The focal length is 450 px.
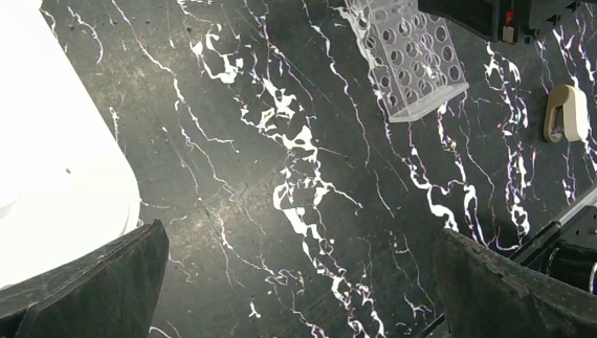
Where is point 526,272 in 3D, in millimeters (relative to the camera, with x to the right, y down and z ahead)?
(51, 23, 100)

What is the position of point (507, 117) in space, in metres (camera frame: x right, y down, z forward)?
(0.234, -0.058, 0.504)

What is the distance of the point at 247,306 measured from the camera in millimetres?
374

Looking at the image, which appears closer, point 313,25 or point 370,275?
point 313,25

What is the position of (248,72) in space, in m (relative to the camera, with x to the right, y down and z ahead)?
(-0.040, -0.077, 0.364)

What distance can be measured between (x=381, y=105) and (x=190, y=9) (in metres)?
0.189

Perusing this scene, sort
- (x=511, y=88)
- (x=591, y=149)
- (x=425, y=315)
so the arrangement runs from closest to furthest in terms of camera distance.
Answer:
(x=425, y=315)
(x=511, y=88)
(x=591, y=149)

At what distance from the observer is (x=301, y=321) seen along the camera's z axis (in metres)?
0.399

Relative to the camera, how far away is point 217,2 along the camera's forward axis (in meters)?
0.350

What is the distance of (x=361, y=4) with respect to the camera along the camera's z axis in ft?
1.335

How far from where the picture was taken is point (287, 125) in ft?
1.253

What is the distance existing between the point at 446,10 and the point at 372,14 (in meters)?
0.117

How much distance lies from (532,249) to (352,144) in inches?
11.44

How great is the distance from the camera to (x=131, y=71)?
32.5 centimetres

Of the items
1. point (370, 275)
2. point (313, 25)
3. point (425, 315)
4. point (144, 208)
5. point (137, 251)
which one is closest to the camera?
point (137, 251)

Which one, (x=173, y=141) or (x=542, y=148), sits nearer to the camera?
(x=173, y=141)

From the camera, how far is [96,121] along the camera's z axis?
18.1cm

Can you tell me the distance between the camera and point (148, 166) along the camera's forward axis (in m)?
0.333

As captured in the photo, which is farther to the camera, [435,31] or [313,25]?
[435,31]

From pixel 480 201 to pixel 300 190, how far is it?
0.730ft

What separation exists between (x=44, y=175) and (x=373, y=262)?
0.321 meters

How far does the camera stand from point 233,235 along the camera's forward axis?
36.5 centimetres

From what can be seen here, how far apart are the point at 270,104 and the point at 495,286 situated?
0.961 ft
